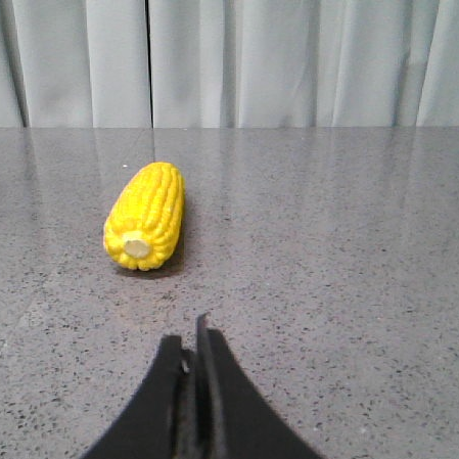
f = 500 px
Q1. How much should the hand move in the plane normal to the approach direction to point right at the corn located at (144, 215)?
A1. left by 30 mm, down by 33 mm

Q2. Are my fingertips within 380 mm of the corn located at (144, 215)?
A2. yes

